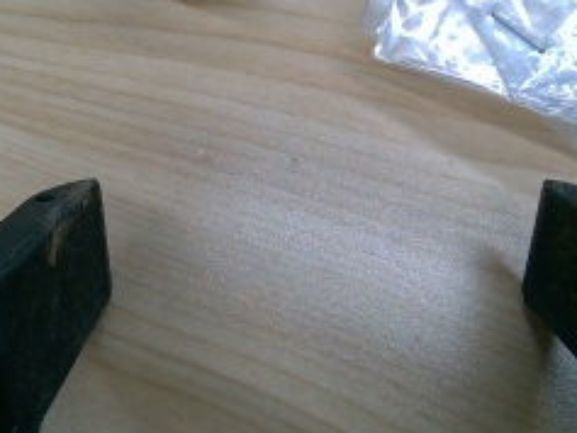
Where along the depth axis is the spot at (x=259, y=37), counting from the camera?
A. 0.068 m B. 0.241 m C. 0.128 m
C. 0.128 m
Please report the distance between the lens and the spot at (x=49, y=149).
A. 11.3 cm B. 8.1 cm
A. 11.3 cm
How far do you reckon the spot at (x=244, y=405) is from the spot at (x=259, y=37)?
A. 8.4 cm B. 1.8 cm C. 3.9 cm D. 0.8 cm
A. 8.4 cm
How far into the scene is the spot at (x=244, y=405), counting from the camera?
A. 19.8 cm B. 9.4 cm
B. 9.4 cm
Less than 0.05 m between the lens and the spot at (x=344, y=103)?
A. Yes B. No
B. No
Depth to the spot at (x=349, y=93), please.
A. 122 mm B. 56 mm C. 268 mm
A. 122 mm
